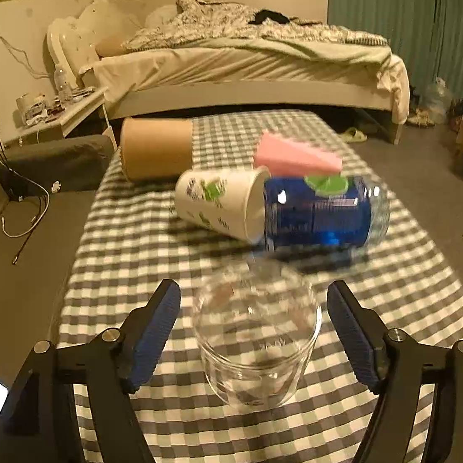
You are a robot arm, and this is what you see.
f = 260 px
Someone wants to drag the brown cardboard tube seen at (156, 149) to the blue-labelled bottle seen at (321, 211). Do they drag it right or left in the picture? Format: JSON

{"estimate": "right"}

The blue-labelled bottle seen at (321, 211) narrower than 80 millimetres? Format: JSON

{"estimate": true}

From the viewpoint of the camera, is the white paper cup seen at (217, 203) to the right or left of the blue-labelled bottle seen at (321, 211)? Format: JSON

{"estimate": "left"}

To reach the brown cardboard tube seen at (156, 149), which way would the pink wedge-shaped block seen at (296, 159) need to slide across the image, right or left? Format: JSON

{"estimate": "left"}

